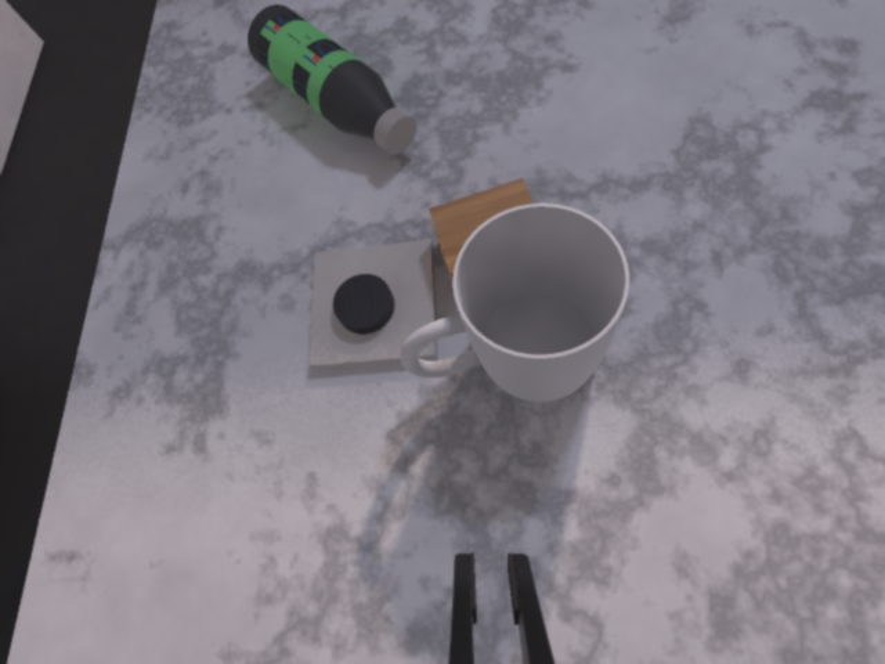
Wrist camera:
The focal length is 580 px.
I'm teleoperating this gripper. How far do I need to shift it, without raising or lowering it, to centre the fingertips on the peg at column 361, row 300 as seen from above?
approx. 18.7 cm
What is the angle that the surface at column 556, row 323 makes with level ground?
approx. 0°
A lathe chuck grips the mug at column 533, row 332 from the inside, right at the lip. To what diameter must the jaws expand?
approx. 8.2 cm
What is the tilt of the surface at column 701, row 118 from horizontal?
approx. 0°
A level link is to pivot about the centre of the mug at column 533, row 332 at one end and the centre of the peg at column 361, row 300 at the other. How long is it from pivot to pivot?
approx. 11.8 cm
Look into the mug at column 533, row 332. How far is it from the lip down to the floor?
approx. 9.1 cm
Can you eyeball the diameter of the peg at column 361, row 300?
approx. 4.0 cm
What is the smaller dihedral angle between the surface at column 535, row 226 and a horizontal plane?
approx. 89°
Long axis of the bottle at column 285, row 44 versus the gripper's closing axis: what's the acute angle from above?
approx. 46°
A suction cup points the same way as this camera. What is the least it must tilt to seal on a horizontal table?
approx. 24°
